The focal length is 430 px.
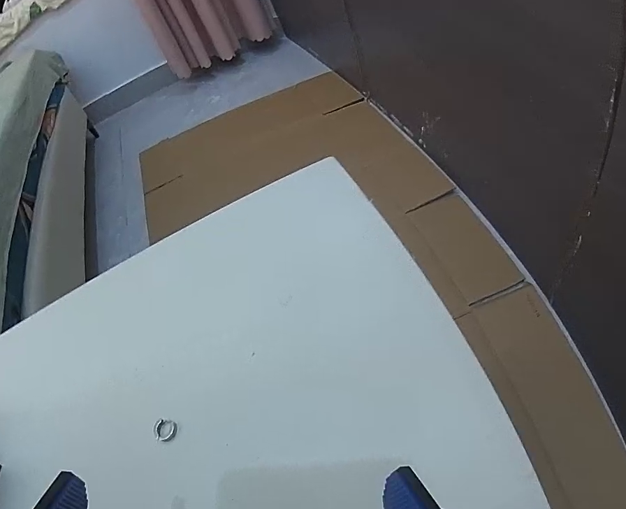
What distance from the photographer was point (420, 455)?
18.1cm

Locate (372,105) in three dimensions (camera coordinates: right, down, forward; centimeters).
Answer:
(17.7, -42.6, 117.0)

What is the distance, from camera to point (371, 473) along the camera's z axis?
0.594ft

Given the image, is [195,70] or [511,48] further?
[195,70]

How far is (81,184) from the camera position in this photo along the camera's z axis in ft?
3.534

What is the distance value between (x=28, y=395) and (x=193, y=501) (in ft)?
0.542

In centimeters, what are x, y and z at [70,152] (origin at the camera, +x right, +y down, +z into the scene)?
(-68.4, -33.6, 110.5)

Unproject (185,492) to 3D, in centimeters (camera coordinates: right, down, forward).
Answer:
(-6.4, 12.3, 19.2)

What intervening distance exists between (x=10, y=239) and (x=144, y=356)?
0.547 meters

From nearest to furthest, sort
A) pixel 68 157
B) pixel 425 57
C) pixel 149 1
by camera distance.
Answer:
pixel 425 57 → pixel 68 157 → pixel 149 1

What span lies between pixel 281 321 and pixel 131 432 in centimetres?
11.1

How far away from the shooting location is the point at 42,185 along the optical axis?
33.34 inches

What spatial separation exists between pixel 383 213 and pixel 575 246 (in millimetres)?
418

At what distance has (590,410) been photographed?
566 mm

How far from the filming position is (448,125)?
0.833 meters

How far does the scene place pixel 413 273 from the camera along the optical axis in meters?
0.244

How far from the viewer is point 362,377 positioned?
0.699ft

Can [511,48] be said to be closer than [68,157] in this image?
Yes

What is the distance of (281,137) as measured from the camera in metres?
1.162

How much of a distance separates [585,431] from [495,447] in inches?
21.43

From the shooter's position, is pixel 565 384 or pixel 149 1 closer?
pixel 565 384

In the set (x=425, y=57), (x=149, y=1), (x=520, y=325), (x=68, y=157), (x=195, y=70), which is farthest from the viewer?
(x=195, y=70)

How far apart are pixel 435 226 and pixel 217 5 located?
3.733 ft
